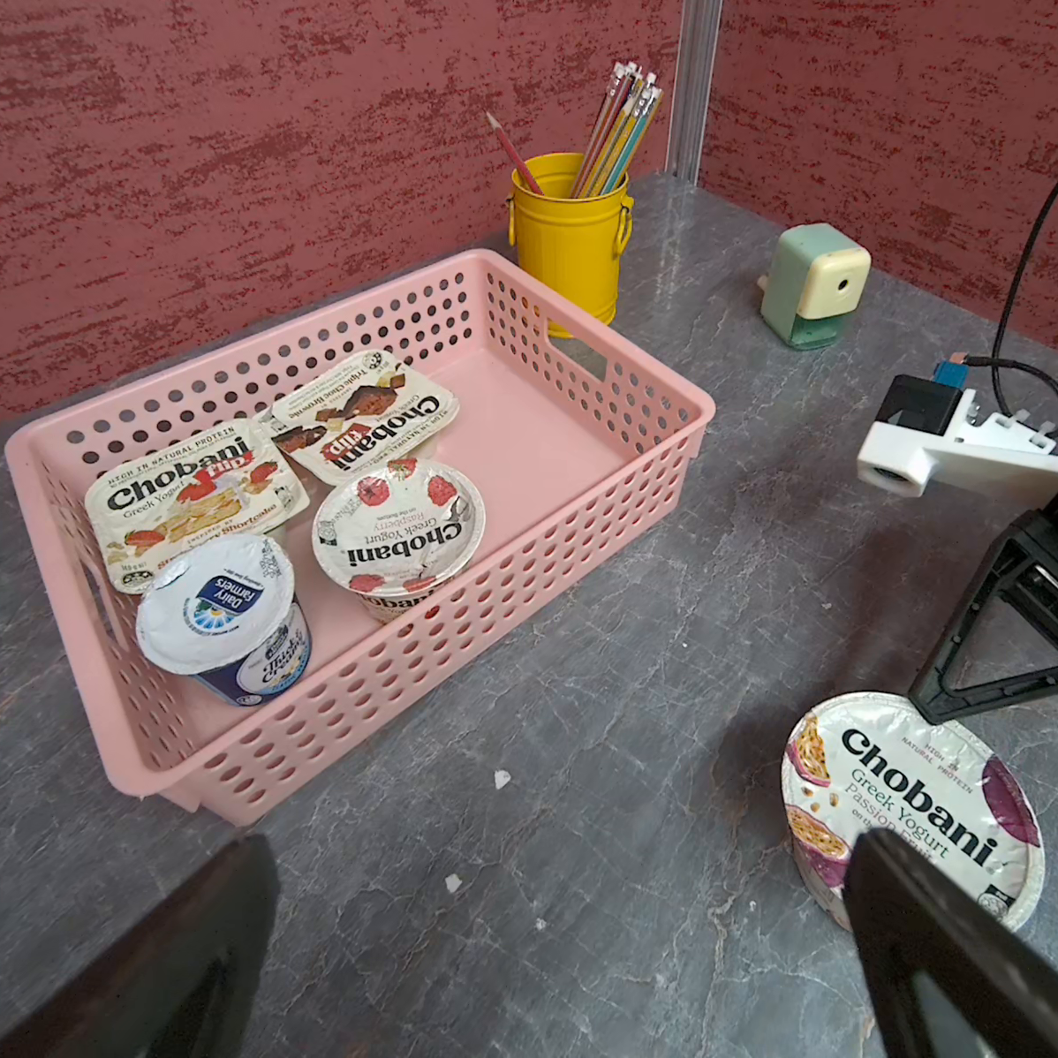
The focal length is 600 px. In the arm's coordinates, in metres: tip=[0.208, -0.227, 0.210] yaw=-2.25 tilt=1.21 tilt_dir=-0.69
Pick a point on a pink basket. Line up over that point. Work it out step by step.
Pink basket: at (577, 449)
Where the gripper would land: (557, 1006)
Error right in the image ≈ 0.015 m
Error up in the image ≈ 0.317 m
Image right, in the arm's axes = (cos(yaw), sin(yaw)) = (cos(-2.25), sin(-2.25)) = (-0.628, -0.778)
Image up, in the arm's axes = (-sin(yaw), cos(yaw)) = (0.778, -0.628)
Move = error right × image right + error up × image up = 0.015 × (-0.628, -0.778) + 0.317 × (0.778, -0.628) = (0.237, -0.211) m
Goal = tip + move = (0.208, -0.227) + (0.237, -0.211) = (0.445, -0.438) m
Length of the move = √(0.237² + (-0.211)²) = 0.317 m
Lined up before moving (within 0.02 m)? 0.317 ≥ 0.02, so no
